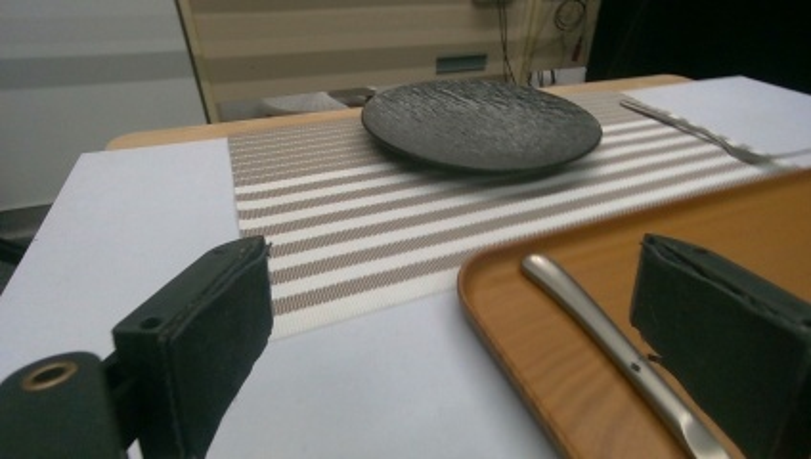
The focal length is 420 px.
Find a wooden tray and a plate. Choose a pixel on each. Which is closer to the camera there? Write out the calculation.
Wooden tray: at (746, 222), depth ≈ 27.3 cm
Plate: at (471, 125), depth ≈ 38.5 cm
Compare the depths: 27.3 < 38.5
Answer: wooden tray
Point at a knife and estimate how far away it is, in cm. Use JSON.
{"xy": [542, 270], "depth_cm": 22.0}
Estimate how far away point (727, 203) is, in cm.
29.0
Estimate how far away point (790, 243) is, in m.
0.254
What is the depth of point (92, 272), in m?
0.222
